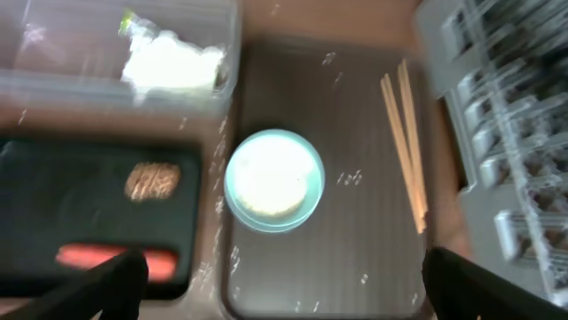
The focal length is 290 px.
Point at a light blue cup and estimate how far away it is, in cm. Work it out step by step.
Pixel: (263, 223)
Edge pixels: (274, 129), (274, 232)
Size in the image = 232 - 129 = 103 px
True size ~ 12.8 cm
Depth = focal length * true size / size in the image = 290 * 12.8 / 103 = 36.0 cm
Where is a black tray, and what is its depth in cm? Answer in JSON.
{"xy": [66, 205], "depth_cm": 35.7}
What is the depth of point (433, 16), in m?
0.44
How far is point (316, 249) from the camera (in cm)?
38.6
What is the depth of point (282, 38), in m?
0.45
